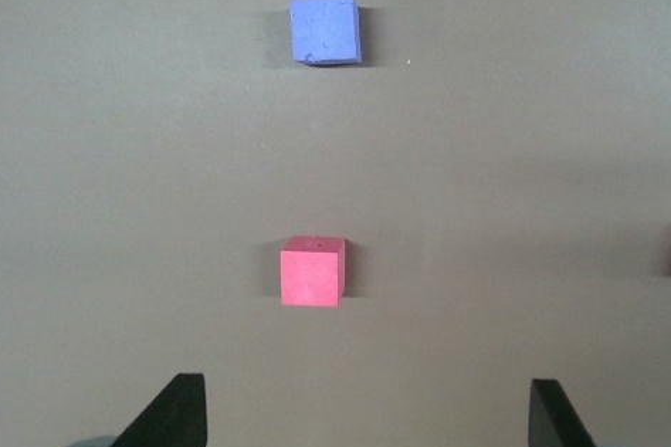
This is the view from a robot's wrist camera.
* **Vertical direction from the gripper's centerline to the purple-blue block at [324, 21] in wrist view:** Up
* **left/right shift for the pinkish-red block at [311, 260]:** 8 cm to the left
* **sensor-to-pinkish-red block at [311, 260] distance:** 57 cm
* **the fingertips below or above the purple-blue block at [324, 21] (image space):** Below
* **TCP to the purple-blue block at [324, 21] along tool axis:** 38 cm
